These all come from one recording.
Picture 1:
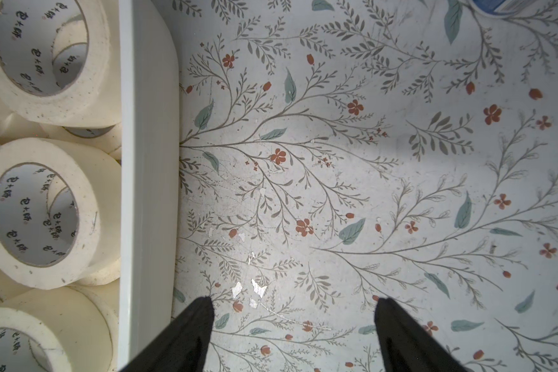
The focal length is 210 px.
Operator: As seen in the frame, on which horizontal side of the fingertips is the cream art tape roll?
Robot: left
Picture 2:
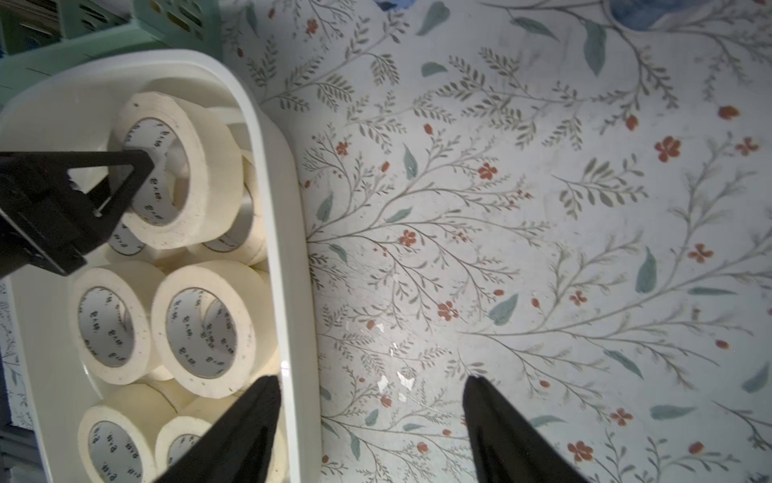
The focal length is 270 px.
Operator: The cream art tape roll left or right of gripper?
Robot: left
